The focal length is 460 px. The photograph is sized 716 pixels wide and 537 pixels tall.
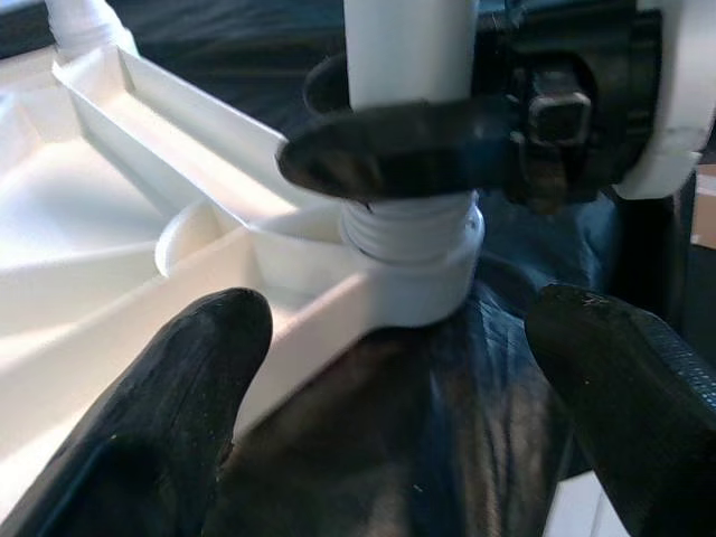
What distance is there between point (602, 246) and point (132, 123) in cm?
27.8

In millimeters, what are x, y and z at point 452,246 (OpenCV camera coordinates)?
(31, -7, 156)

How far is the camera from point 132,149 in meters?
0.239

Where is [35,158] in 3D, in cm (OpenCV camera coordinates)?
(-19.8, -6.6, 27.4)

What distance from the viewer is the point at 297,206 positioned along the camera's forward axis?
0.737 feet

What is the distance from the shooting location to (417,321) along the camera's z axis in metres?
0.177

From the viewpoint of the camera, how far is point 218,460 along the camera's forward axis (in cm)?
7.6

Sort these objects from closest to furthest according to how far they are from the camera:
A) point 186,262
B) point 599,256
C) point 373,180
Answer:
point 373,180 → point 186,262 → point 599,256

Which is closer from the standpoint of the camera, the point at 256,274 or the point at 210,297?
the point at 210,297

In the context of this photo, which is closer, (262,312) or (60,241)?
(262,312)

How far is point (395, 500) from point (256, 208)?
146 mm

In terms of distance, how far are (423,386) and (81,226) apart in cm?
18.0

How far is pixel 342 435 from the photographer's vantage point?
0.508ft

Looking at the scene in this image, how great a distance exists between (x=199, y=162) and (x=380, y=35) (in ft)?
0.561

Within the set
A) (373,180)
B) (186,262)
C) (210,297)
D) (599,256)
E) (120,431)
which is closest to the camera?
(120,431)

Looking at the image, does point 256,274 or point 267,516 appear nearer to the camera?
point 267,516

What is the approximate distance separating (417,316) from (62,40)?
1.043ft

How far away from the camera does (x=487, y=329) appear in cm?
17.9

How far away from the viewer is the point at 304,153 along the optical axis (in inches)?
4.59

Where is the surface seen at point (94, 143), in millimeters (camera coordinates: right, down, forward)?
(-163, -76, 276)

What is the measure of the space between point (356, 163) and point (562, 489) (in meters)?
0.120

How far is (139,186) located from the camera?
9.47 inches

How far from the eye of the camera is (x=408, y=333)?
180 millimetres
